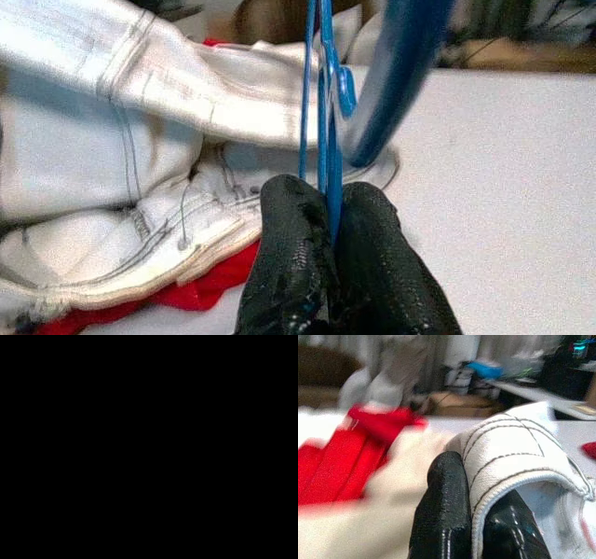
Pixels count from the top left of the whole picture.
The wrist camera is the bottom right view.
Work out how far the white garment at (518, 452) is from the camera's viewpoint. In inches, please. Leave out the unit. 3
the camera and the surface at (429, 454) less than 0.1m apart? No.
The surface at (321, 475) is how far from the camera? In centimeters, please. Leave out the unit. 29
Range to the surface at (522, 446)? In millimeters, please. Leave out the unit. 72
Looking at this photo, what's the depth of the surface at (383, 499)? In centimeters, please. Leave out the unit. 21
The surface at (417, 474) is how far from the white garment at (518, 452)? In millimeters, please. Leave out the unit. 172
